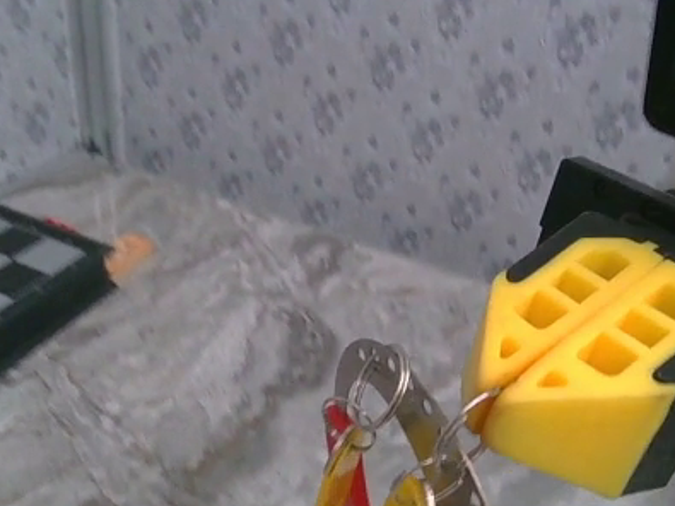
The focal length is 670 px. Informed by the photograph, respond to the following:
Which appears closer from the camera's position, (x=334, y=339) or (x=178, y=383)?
(x=178, y=383)

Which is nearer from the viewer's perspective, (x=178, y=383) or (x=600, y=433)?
(x=600, y=433)

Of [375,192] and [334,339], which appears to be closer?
[334,339]

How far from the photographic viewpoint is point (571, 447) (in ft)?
0.479

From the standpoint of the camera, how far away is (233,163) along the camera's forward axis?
0.840m

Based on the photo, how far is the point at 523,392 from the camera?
14.3 cm

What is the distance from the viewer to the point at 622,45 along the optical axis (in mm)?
612

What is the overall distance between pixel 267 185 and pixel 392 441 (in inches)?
16.97

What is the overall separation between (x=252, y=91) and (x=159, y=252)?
235 mm

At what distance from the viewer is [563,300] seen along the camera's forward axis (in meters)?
0.161

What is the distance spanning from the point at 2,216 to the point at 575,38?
1.778 feet

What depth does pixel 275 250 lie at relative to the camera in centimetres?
68.7

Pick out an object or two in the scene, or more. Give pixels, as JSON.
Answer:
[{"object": "keyring", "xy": [416, 405]}]

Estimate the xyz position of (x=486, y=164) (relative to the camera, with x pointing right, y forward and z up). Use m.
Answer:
(0.154, 0.710, 0.091)

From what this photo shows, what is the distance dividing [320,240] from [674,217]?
1.774 ft

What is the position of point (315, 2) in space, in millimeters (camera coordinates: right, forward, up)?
(-23, 709, 256)

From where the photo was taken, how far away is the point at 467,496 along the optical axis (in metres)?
0.148

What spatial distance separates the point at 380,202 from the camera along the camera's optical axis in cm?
78.0
